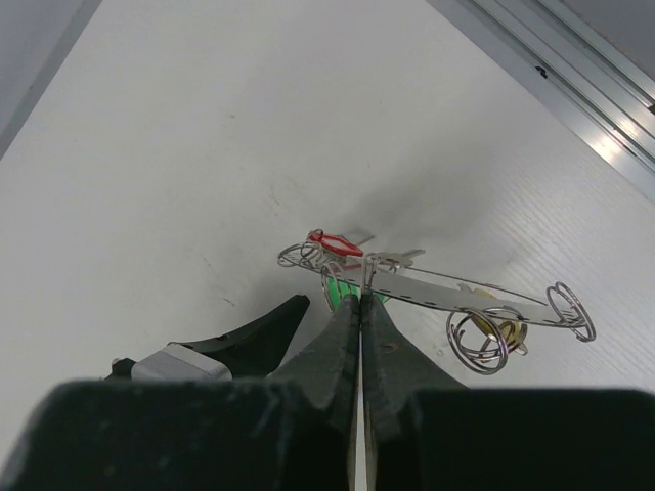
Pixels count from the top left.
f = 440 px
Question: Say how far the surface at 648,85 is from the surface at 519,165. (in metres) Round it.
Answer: 0.10 m.

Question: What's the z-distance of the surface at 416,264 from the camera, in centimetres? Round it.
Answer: 34 cm.

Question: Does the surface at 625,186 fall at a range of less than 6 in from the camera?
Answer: No.

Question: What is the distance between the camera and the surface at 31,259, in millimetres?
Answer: 476 mm.

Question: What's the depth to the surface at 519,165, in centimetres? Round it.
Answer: 30 cm.

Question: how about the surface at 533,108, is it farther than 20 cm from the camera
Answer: Yes.

